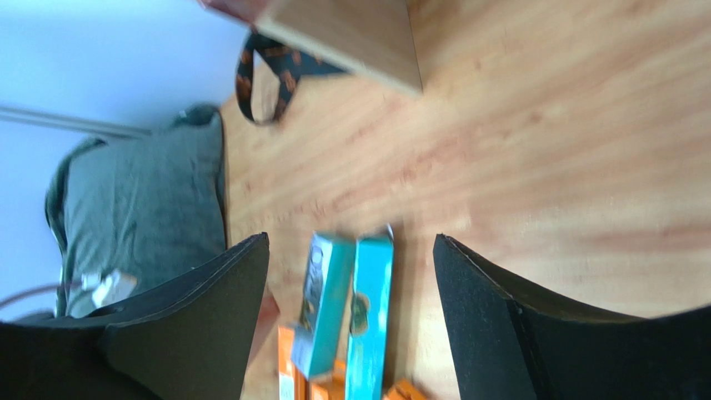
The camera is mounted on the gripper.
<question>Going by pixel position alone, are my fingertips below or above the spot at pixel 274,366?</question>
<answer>above</answer>
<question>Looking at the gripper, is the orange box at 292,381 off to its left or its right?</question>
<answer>left</answer>
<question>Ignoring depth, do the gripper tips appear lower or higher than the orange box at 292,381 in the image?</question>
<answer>higher</answer>
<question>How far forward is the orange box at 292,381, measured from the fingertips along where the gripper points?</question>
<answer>4.1 cm</answer>
